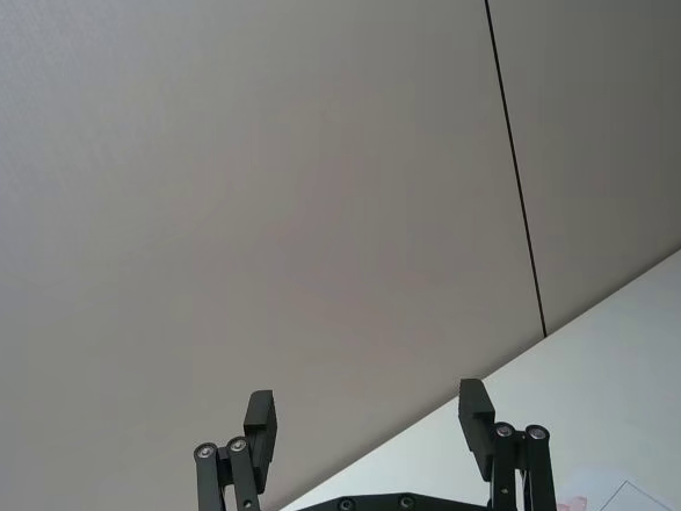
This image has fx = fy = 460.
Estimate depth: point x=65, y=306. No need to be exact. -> 34 cm
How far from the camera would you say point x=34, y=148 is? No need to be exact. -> 31 cm
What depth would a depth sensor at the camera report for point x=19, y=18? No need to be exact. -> 30 cm
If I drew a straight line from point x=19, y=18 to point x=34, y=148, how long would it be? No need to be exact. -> 8 cm
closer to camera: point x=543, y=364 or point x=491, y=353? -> point x=543, y=364
